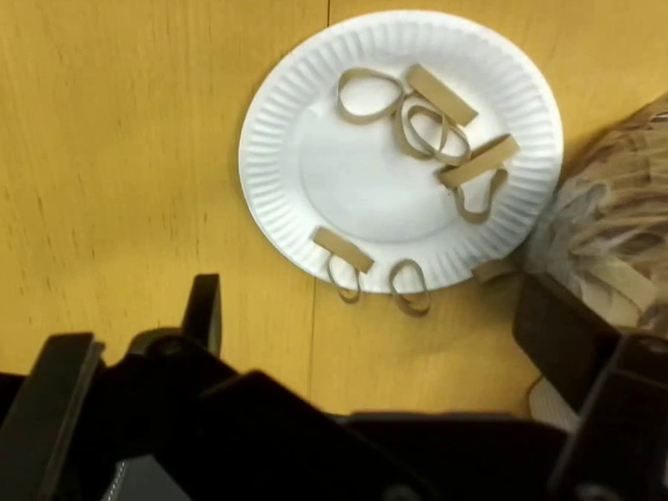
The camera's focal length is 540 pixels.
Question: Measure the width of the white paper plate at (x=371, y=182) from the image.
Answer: It measures about 0.229 metres.

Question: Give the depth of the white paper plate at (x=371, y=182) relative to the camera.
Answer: It's roughly 0.423 metres from the lens.

